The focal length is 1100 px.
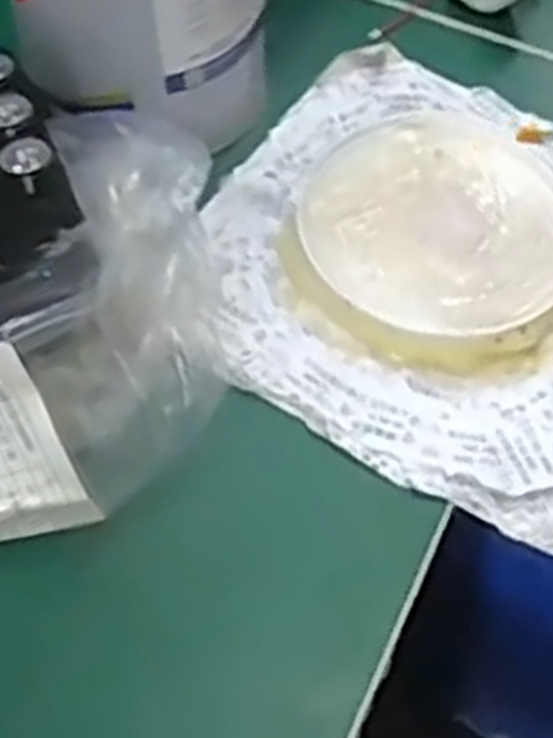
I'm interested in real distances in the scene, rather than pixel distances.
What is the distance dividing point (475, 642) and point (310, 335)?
14.77 inches

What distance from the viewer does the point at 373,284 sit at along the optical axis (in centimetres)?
43.5

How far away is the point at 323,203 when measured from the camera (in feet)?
1.490

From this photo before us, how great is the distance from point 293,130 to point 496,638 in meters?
0.385

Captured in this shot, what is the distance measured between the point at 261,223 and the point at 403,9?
16.1cm

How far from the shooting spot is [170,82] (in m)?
0.445

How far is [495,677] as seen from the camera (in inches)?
29.67

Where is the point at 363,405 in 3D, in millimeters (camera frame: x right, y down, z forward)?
(33, 14, 420)

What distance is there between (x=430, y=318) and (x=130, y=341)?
11.9 cm

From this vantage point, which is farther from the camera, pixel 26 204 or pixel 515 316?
pixel 515 316

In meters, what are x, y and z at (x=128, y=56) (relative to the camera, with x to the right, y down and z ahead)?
(-0.060, -0.126, 0.441)

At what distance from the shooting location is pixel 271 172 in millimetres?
484

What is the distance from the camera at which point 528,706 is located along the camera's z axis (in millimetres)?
759

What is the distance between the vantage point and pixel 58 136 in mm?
436

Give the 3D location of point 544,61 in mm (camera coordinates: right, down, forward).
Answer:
(132, -151, 530)

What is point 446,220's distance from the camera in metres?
0.459

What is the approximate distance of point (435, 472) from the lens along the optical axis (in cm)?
40.3

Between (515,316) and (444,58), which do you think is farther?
(444,58)

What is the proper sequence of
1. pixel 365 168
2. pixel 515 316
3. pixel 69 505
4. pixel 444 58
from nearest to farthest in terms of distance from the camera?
pixel 69 505, pixel 515 316, pixel 365 168, pixel 444 58

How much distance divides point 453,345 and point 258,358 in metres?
0.076

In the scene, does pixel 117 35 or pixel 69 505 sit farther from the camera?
pixel 117 35

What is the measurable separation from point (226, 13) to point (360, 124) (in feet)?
0.313

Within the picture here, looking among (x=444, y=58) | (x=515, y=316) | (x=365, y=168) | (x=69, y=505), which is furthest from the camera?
(x=444, y=58)
